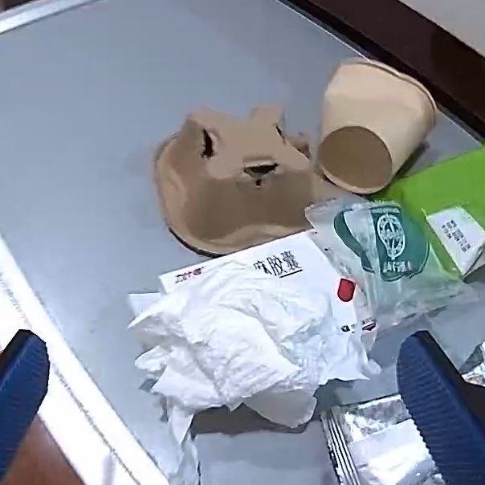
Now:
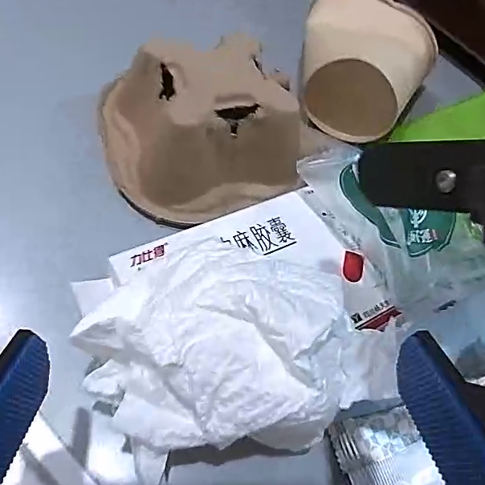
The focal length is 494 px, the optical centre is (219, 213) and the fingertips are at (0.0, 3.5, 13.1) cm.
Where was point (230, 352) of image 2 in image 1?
[239, 336]
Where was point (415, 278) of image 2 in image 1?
[386, 297]
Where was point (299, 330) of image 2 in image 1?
[287, 323]
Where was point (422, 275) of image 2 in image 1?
[393, 295]
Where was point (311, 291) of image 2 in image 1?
[301, 300]
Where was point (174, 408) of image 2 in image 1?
[200, 378]
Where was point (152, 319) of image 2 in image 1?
[187, 313]
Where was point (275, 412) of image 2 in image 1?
[268, 379]
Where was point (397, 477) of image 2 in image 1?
[372, 454]
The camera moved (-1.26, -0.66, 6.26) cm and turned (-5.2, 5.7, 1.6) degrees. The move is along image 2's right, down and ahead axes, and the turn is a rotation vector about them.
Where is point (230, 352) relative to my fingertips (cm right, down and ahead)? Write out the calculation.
In image 1: (239, 336)
Lens distortion: small
Without the rotation = (239, 336) rotated by (5.2, -5.7, -1.6) degrees = (193, 289)
Shift in y = 289 - 352 = -63 px
Pixels from centre = 289 - 213 = 76 px
Depth = (focal length * move down - pixels from centre * move ahead) / shift = (494 * (-0.66) - 76 * 6.26) / (-63) = (-326.04 - 475.76) / (-63) = -801.8 / (-63) = 12.7 cm
Right of the camera = (x - centre x) * depth / focal length = (230 - 219) * 12.7 / 494 = 0.3 cm
Down from the camera = (y - centre y) * depth / focal length = (352 - 213) * 12.7 / 494 = 3.6 cm
Offset = (right, down, depth) - fingertips = (0.3, 3.6, 12.7) - (0.0, 3.5, 13.1) = (0.3, 0.1, -0.4) cm
Between the fingers? yes
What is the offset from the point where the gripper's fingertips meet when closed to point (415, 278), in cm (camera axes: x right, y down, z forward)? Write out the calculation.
In image 1: (386, 297)
Lens distortion: noticeable, but triangulation still works here
Without the rotation = (386, 297) rotated by (5.2, -5.7, -1.6) degrees = (333, 246)
Shift in x = 333 - 415 = -82 px
Pixels from centre = 333 - 219 = 114 px
Depth = (focal length * move right - pixels from centre * move ahead) / shift = (494 * (-1.26) - 114 * 6.26) / (-82) = (-622.44 - 713.64) / (-82) = -1336.08 / (-82) = 16.3 cm
Right of the camera ≈ 6.9 cm
Down from the camera ≈ 2.3 cm
Offset = (right, down, depth) - fingertips = (6.9, 2.3, 16.3) - (0.0, 3.5, 13.1) = (6.9, -1.2, 3.2) cm
Between the fingers? no
